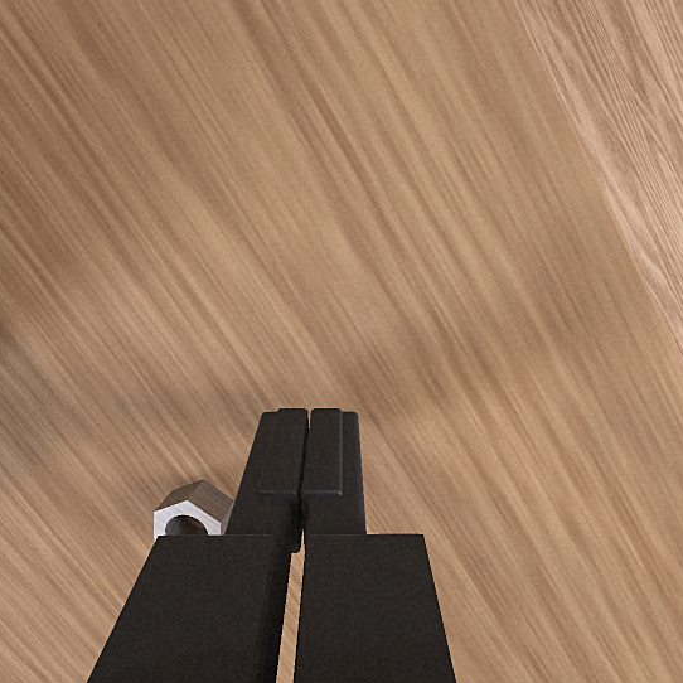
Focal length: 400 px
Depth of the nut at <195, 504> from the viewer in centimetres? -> 14.6 cm
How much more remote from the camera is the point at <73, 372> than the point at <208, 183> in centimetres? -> 2.3 cm
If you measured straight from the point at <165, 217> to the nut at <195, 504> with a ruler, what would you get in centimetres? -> 10.2 cm
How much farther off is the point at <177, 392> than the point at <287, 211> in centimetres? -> 2.0 cm
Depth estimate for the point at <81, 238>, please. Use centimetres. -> 14.0 cm
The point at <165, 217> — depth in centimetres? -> 13.5 cm
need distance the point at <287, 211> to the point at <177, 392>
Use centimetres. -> 7.8 cm
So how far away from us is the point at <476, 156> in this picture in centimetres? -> 12.0 cm
